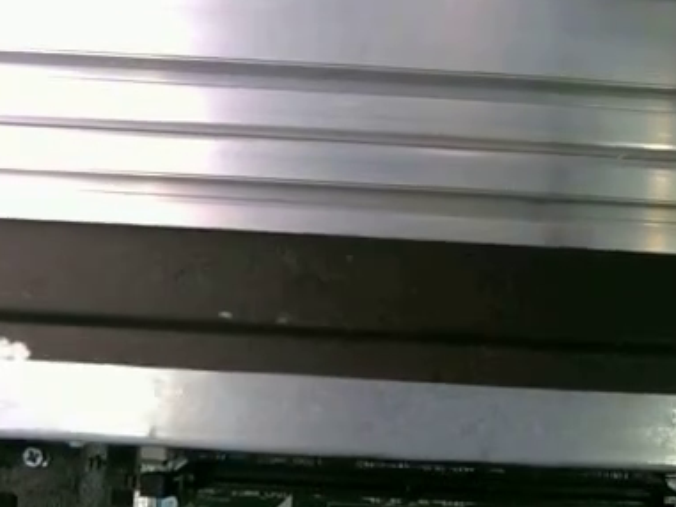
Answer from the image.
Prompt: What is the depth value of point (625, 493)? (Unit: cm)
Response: 19.2 cm

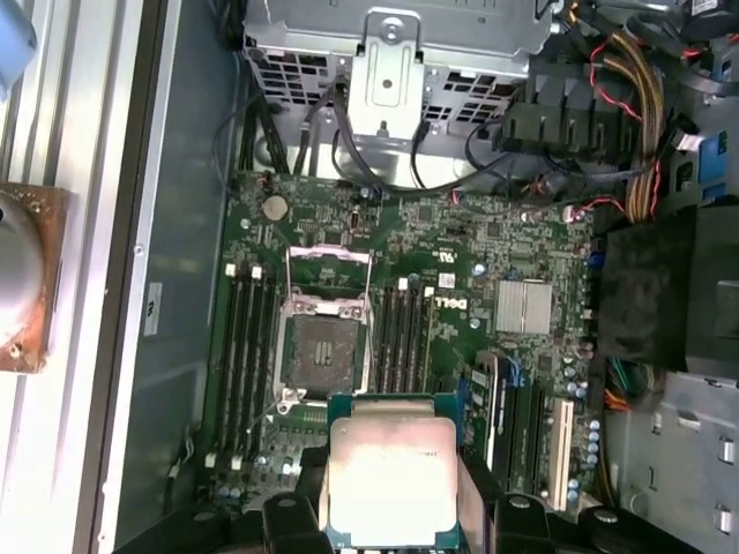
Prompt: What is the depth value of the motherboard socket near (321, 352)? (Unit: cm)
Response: 37.0 cm

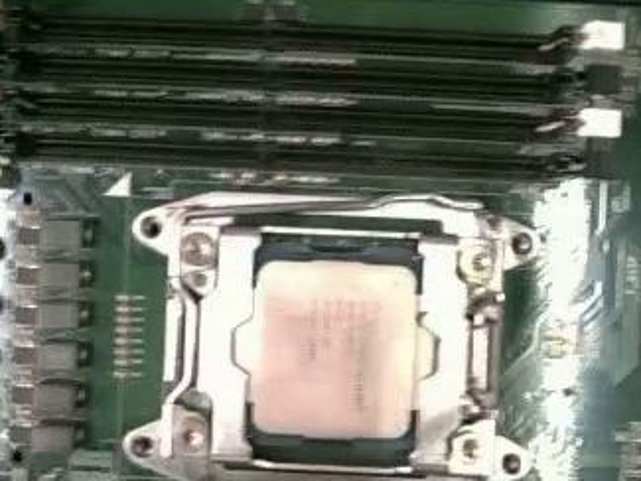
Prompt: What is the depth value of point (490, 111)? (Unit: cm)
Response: 20.1 cm

